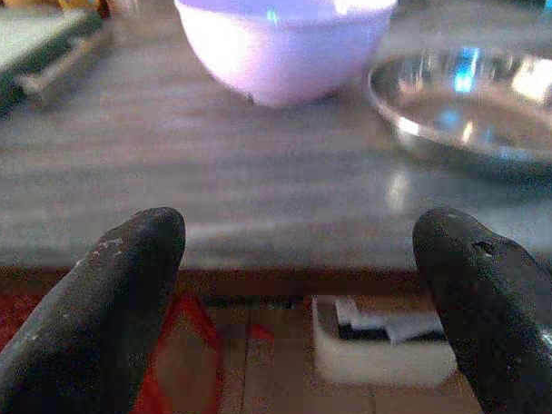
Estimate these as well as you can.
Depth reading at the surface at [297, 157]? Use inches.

About 8.4 inches.

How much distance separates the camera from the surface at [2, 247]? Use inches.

Its depth is about 6.6 inches.

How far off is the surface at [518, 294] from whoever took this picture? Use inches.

About 2.5 inches.

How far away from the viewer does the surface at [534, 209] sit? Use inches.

It's about 7.2 inches away.

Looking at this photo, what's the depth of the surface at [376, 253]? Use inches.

Its depth is about 6.5 inches.

